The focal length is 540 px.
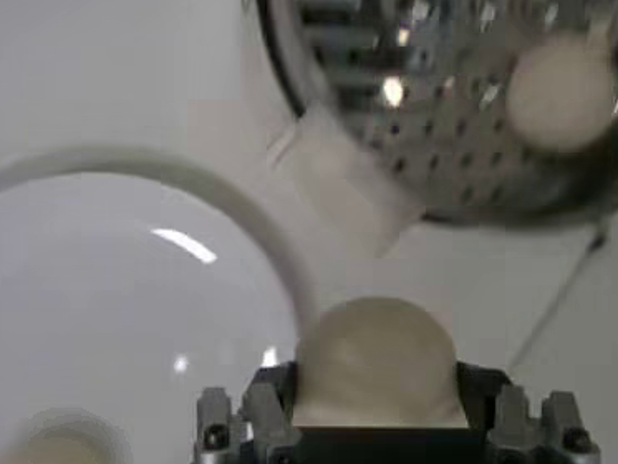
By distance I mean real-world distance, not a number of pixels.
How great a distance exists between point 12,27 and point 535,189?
0.402 metres

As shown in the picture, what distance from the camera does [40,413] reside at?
0.443 metres

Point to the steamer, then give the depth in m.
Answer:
(496, 75), 0.363 m

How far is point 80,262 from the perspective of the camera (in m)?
0.440

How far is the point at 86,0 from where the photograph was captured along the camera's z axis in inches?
17.17

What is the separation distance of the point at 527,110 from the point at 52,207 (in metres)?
0.351

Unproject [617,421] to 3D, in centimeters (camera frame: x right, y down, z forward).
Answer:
(35.7, 21.9, 59.2)

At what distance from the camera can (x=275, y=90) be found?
474 millimetres

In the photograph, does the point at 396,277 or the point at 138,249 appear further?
the point at 396,277

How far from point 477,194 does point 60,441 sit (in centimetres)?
36.7

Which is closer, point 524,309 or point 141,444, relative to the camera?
point 141,444

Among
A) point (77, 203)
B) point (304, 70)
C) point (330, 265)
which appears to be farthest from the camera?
point (330, 265)

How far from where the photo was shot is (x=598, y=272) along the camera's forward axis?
56.6 centimetres

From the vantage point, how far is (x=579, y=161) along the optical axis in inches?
13.96

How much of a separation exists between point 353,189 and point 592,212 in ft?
0.493

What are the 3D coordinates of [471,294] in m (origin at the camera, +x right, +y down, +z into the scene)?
(0.164, 0.063, 0.535)

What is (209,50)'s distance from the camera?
0.459 metres

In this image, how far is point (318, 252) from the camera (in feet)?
1.619
